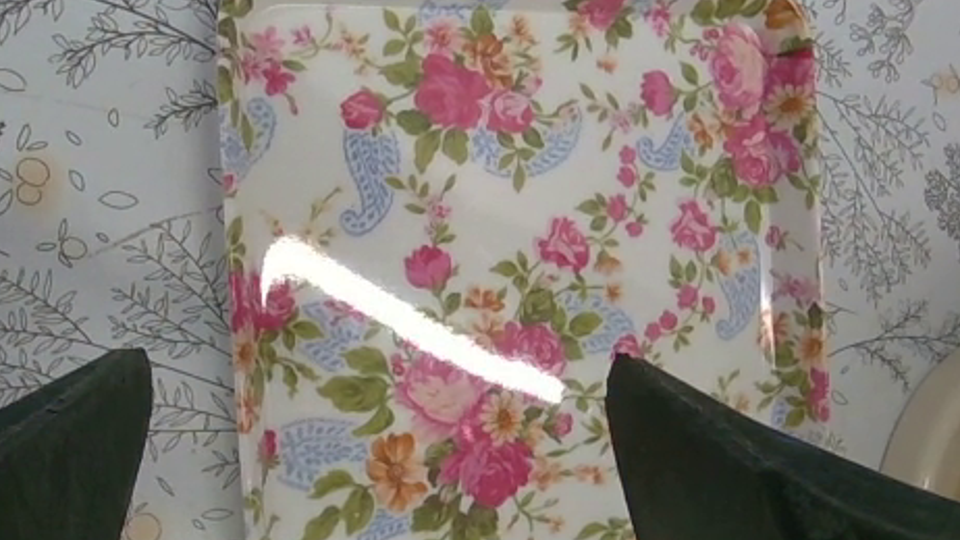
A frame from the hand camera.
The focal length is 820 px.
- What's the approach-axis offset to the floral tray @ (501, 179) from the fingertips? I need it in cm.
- 11.6 cm
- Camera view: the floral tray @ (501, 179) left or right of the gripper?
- Right
